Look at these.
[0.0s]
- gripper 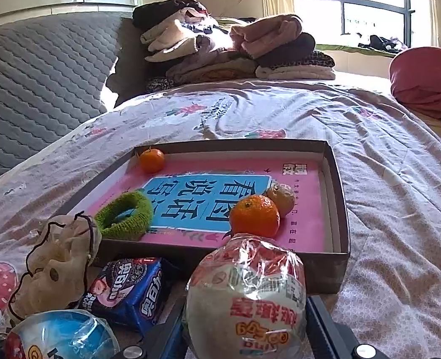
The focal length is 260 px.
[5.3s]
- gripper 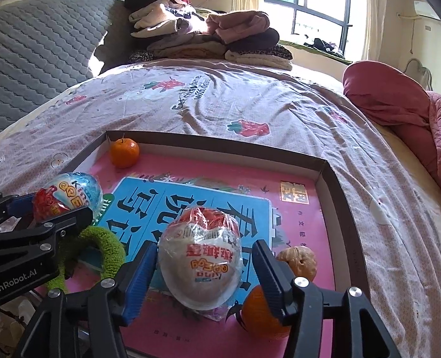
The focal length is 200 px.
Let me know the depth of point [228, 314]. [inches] 4.3
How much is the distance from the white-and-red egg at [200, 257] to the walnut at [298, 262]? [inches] 2.7
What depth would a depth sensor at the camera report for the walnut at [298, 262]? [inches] 4.6
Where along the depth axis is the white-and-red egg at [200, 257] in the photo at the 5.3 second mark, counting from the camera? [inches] 3.7
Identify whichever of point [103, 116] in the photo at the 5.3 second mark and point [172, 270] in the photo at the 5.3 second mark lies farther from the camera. point [103, 116] in the photo at the 5.3 second mark
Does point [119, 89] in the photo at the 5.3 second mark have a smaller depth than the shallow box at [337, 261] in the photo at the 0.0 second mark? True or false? False.
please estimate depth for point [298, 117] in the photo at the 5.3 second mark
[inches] 14.8
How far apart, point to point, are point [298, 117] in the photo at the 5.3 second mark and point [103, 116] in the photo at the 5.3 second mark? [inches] 15.7
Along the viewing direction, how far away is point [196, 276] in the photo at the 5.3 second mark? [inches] 3.5
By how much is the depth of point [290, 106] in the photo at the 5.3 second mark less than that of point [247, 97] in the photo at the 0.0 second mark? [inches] 11.7
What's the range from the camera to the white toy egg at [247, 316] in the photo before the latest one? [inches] 3.0
